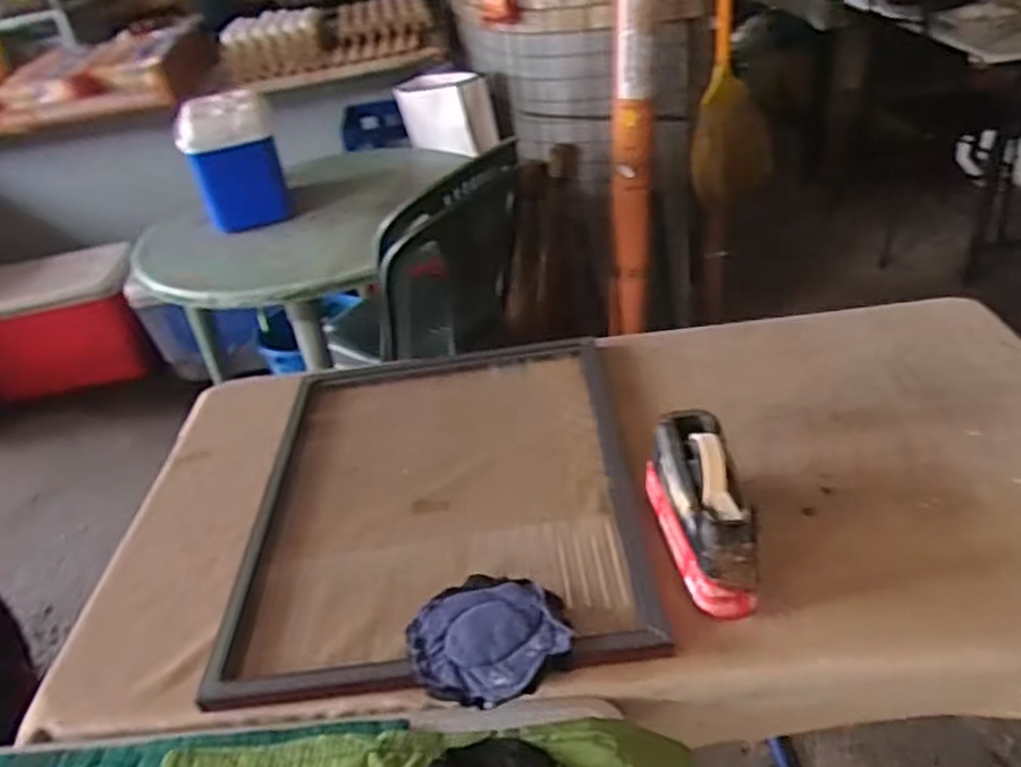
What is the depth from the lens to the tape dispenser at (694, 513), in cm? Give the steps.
Opposite edges: (665, 413), (745, 616)
Actual size across the view ≈ 23.0 cm
Size in the image = √((745 − 665)² + (616 − 413)²) = 218 px
Focal length ≈ 770 px
Distance = focal length × actual size ÷ size in the image = 770 × 23.0 ÷ 218 = 81.2 cm
